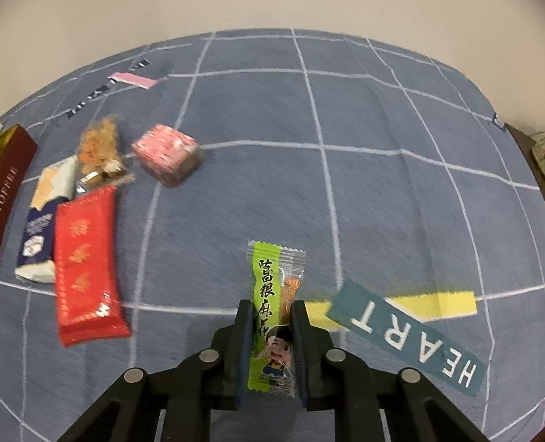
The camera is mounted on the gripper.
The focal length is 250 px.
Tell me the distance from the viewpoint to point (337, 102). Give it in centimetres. 22cm
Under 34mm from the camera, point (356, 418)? No
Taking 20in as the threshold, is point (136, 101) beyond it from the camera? No
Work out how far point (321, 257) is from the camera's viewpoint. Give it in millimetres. 149mm
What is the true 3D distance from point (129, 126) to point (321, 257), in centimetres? 22cm
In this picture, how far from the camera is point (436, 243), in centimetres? 15cm
